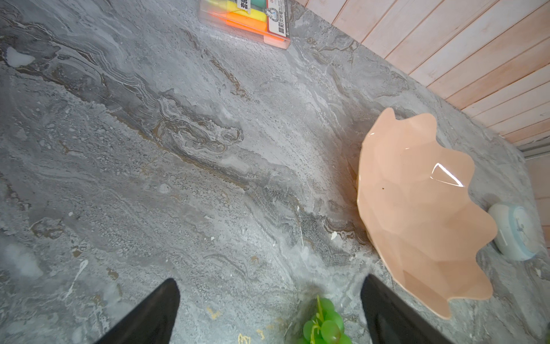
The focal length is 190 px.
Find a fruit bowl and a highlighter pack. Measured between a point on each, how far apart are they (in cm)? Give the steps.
Fruit bowl: at (428, 230), depth: about 29.8 cm
Highlighter pack: at (256, 19), depth: about 28.5 cm
Gap across the image: about 39.6 cm
Depth gap = 29.8 - 28.5 = 1.3 cm
Total distance = sqrt(gap across the image^2 + depth gap^2) = sqrt(39.6^2 + 1.3^2) = 39.6 cm
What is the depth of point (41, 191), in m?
0.17
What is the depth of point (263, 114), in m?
0.27
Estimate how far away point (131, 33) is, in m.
0.23
